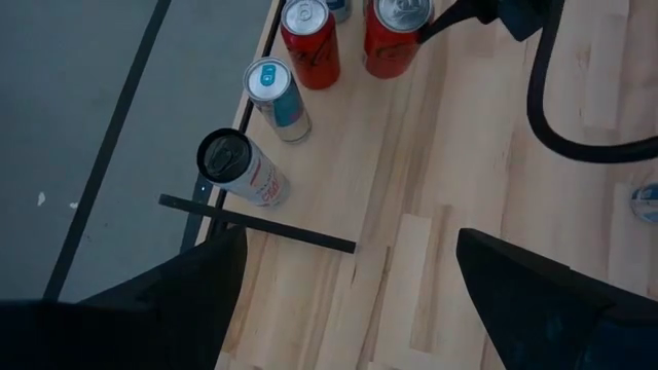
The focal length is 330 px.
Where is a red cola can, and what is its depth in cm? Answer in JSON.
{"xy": [306, 16], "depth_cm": 37.4}
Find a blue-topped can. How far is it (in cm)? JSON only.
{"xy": [638, 199], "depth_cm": 43.2}
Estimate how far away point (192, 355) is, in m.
0.072
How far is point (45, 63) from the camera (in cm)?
165.5
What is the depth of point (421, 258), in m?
0.464
